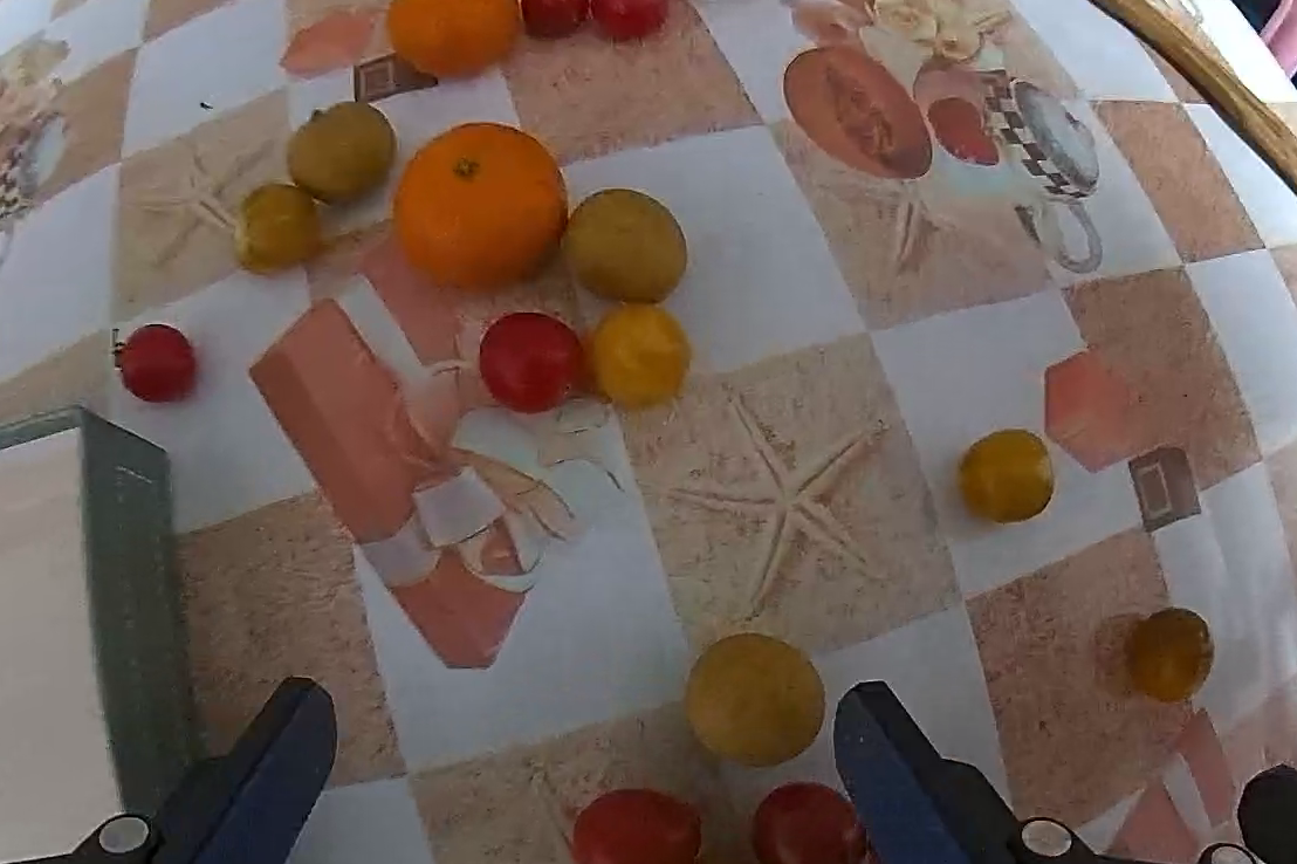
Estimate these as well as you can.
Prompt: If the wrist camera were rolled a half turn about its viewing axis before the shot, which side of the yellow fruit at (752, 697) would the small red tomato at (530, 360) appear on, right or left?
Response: right

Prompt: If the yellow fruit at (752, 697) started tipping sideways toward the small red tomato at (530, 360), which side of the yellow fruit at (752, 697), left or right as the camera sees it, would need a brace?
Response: left

